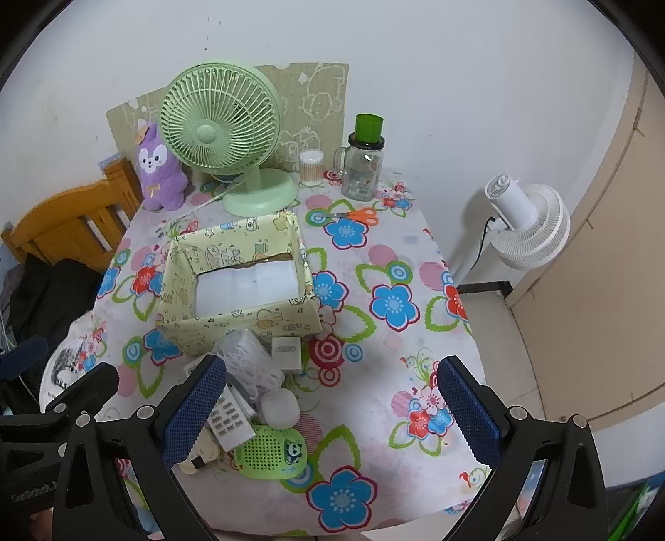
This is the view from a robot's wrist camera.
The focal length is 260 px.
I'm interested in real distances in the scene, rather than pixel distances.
* **distance between pixel [287, 260] and pixel [512, 414]:** 40.0 centimetres
* **more distant: pixel [287, 260] or pixel [255, 82]:** pixel [287, 260]
* **deeper of pixel [190, 242] and pixel [371, 459]:** pixel [190, 242]
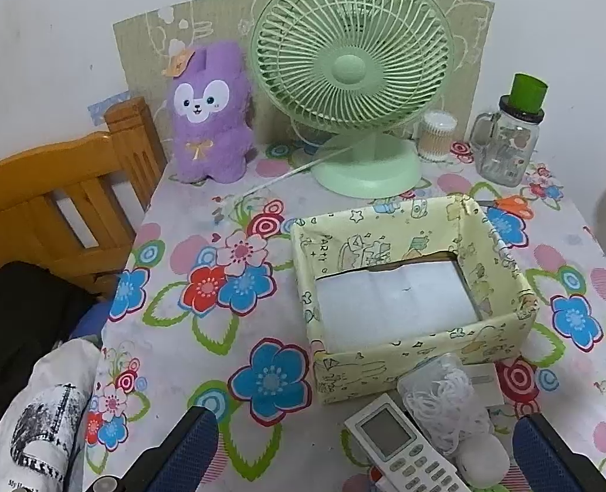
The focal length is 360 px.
* **distance between pixel [311, 448] and pixel [233, 81]:** 49.0 centimetres
* **more distant: pixel [189, 444] or pixel [290, 121]:** pixel [290, 121]
* **deeper of pixel [530, 93] and pixel [311, 448]:** pixel [530, 93]
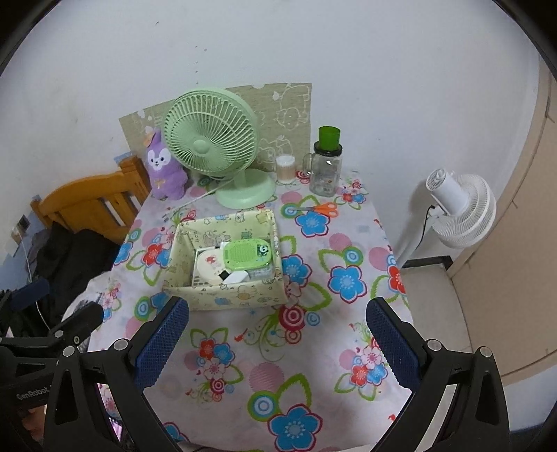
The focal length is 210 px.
* **distance between pixel [388, 401] and pixel [384, 386]:** 3.2 centimetres
* **more distant: pixel [257, 138] or pixel [135, 391]:** pixel [257, 138]
* **deeper of pixel [384, 386] and pixel [141, 228]:** pixel [141, 228]
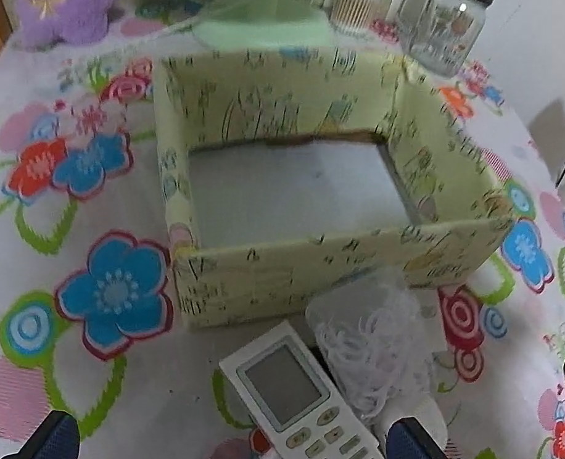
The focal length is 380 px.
* **distance between pixel [226, 36] and pixel [345, 223]:** 26.7 centimetres
* **more distant: pixel [327, 411] or pixel [438, 102]:** pixel [438, 102]
* **deeper of pixel [57, 111] and pixel [502, 110]:** pixel [502, 110]
